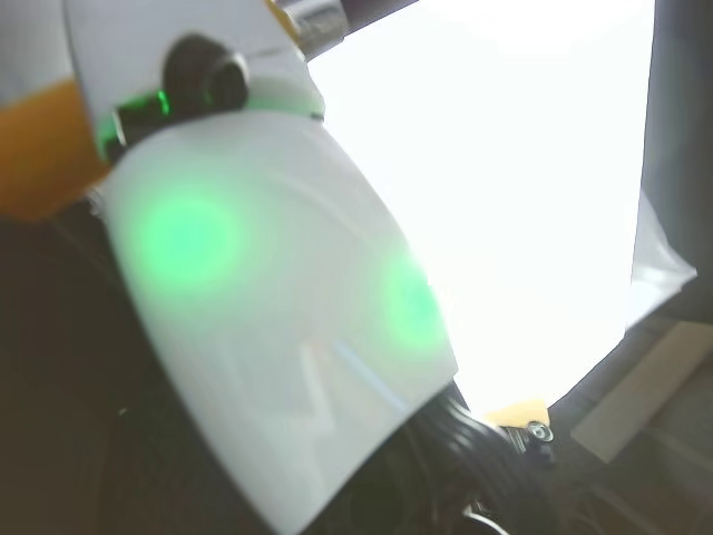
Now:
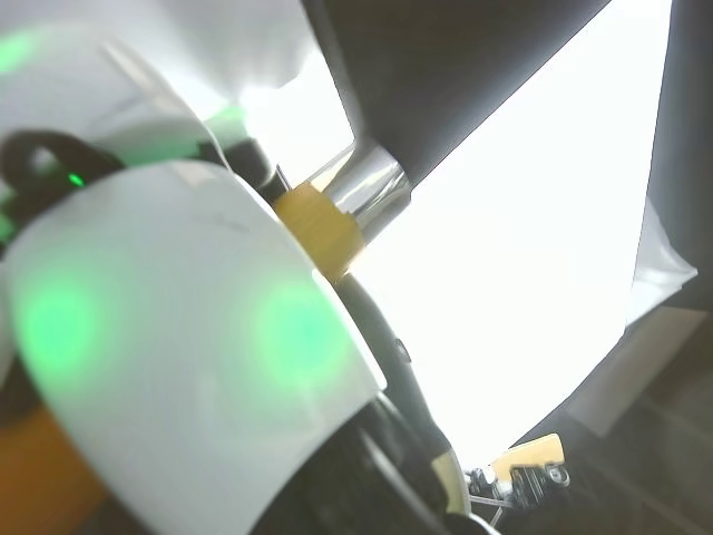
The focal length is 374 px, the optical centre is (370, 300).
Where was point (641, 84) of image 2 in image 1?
[630, 68]
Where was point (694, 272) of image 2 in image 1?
[693, 273]
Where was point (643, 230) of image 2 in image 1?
[639, 226]
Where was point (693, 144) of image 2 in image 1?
[686, 136]
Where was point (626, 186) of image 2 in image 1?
[620, 174]
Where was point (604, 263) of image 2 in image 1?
[599, 254]
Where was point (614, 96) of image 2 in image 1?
[604, 78]
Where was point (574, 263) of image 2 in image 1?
[568, 249]
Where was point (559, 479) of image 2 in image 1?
[543, 436]
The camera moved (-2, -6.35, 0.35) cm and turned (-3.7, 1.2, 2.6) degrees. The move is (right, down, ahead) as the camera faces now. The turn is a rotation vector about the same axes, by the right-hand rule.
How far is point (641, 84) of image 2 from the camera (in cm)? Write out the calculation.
In image 1: (630, 68)
Lens distortion: too large to triangulate
Estimated depth ≈ 37.7 cm
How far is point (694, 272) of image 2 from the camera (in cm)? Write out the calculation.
In image 1: (693, 273)
Lens distortion: too large to triangulate
Estimated depth ≈ 63.2 cm
